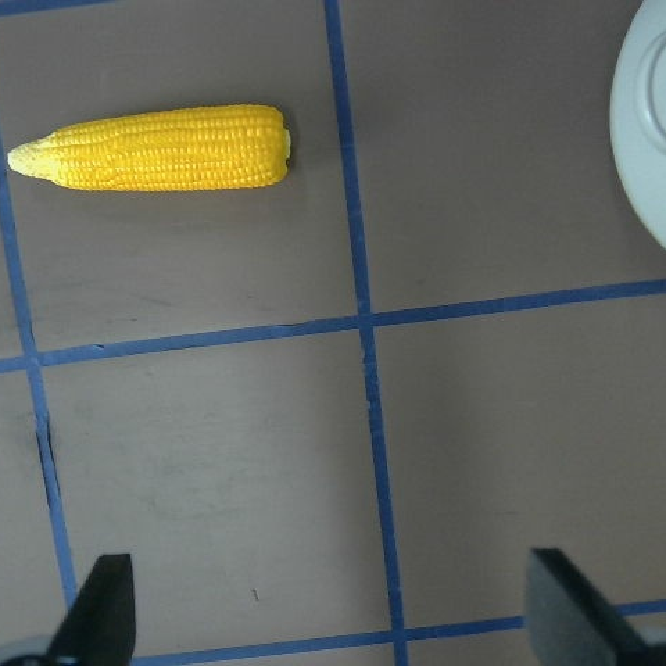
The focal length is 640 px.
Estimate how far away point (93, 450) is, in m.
0.467
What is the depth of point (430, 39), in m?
0.429
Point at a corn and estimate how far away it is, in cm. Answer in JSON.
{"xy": [153, 149], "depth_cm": 39.8}
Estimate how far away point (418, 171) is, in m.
0.439
